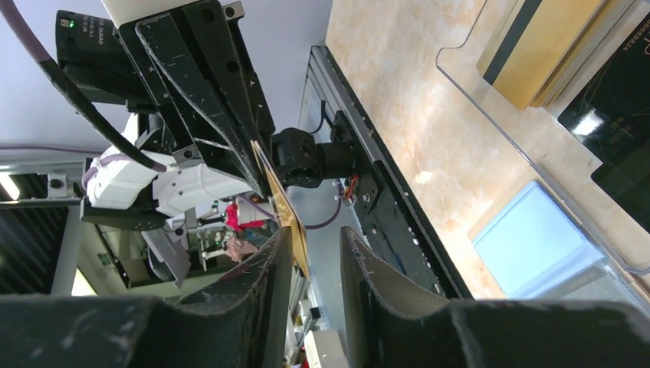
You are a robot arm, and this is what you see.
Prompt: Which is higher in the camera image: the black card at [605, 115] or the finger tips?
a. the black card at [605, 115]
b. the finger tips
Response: a. the black card at [605, 115]

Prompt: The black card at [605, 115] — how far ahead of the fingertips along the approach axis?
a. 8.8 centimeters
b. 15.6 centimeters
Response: a. 8.8 centimeters

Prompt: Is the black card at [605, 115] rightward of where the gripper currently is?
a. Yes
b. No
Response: a. Yes

